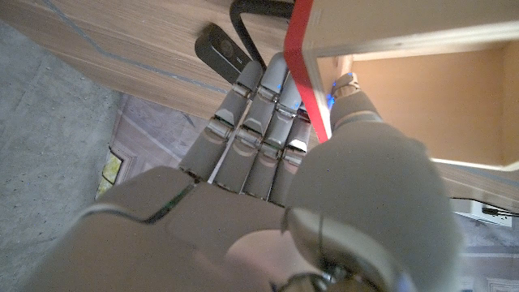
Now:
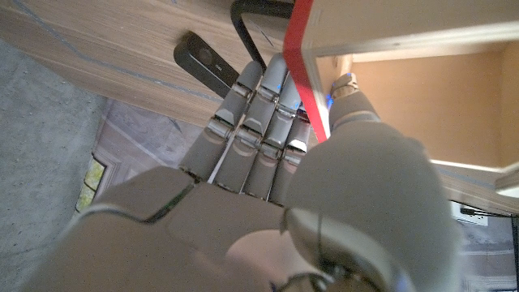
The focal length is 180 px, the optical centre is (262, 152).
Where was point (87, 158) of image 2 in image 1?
[104, 152]
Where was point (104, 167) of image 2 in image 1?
[121, 161]
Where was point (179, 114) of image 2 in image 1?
[193, 109]
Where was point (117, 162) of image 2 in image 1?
[134, 156]
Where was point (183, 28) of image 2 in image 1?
[205, 20]
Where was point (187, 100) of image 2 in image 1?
[202, 94]
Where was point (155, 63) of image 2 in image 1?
[173, 57]
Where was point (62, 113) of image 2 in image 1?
[81, 108]
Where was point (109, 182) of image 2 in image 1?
[125, 176]
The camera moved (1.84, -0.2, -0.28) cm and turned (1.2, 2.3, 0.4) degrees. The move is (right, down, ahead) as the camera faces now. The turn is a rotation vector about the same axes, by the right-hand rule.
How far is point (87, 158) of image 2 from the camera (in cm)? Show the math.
In image 1: (104, 152)
Lens distortion: small
With the camera's turn undone = (104, 152) rotated by (-1.2, -2.3, -0.4) degrees = (91, 157)
Disparity in x = 91 - 87 = 4 px, too small to triangulate
Depth by eye ≈ 69.7 cm
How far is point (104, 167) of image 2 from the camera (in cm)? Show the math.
In image 1: (121, 161)
Lens distortion: small
With the camera's turn undone = (121, 161) rotated by (-1.2, -2.3, -0.4) degrees = (109, 166)
Disparity in x = 109 - 104 = 5 px, too small to triangulate
Depth by eye ≈ 58.9 cm
